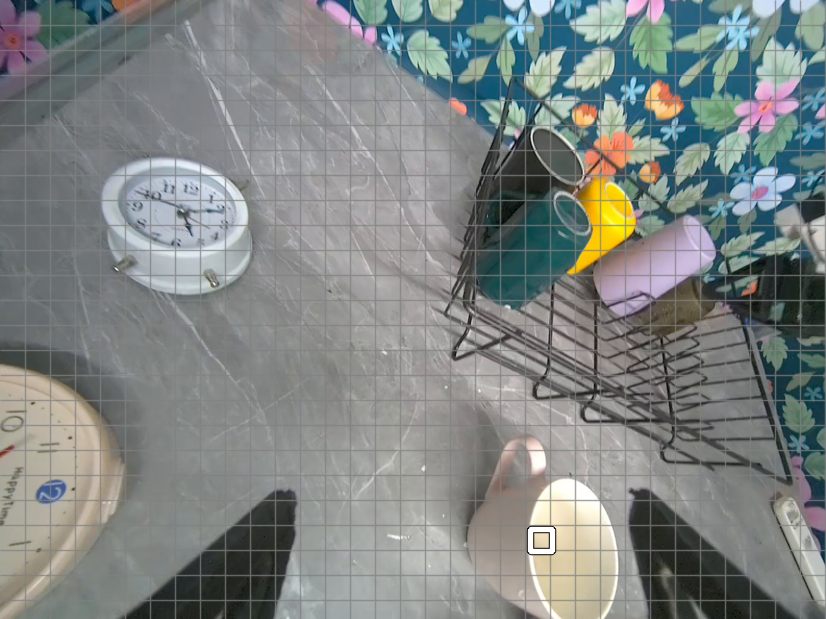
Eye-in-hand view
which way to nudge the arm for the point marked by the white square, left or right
right
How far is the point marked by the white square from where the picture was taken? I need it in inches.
11.6 inches
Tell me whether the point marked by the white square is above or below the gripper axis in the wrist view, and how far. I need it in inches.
down: 8.1 inches
